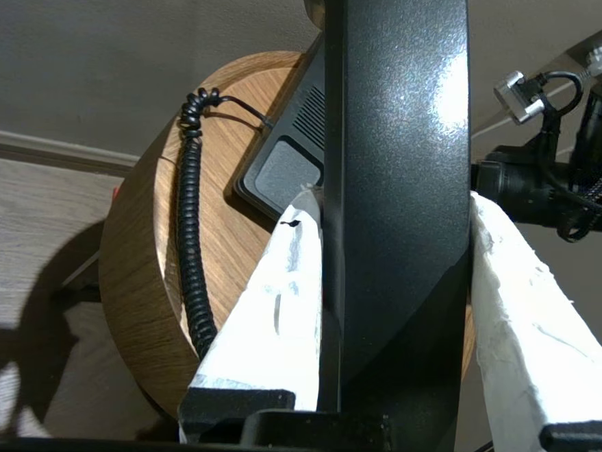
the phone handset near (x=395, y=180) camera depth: 4 in
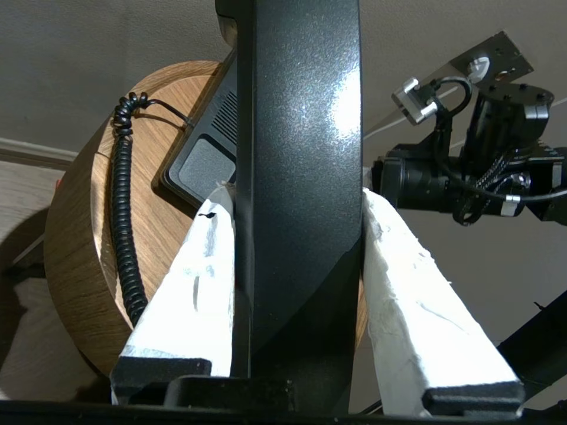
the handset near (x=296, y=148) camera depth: 4 in
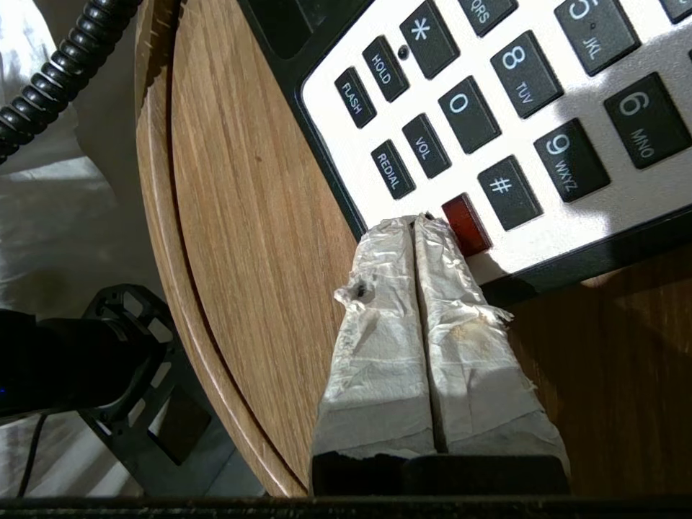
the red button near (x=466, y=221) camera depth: 4 in
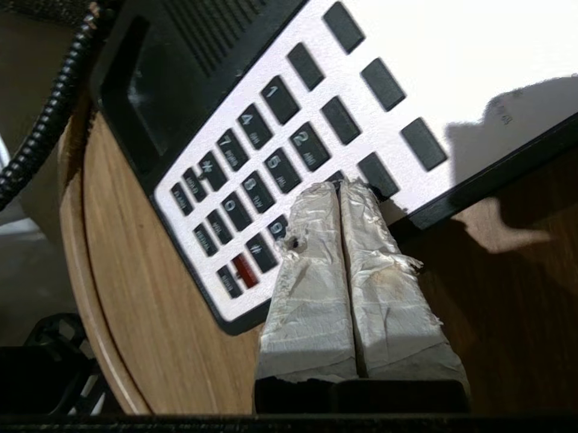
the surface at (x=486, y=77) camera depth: 4 in
